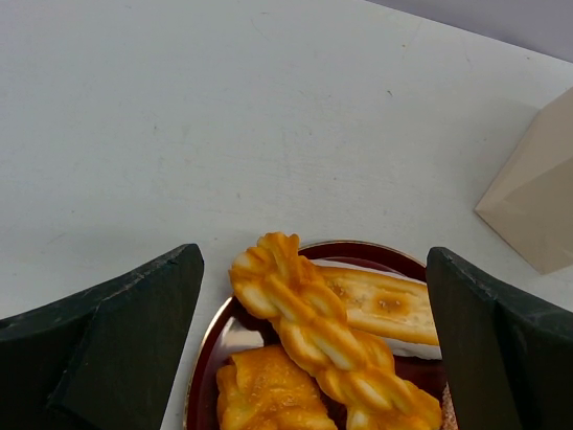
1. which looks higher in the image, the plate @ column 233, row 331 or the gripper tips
The gripper tips are higher in the image.
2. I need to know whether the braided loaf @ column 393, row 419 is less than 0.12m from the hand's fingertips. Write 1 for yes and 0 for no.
0
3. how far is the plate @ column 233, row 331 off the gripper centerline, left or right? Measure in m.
0.077m left or so.
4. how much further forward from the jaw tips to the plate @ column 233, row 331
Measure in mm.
Approx. 62mm.
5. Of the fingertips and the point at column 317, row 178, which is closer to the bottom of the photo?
The fingertips are closer to the bottom edge than the point at column 317, row 178.
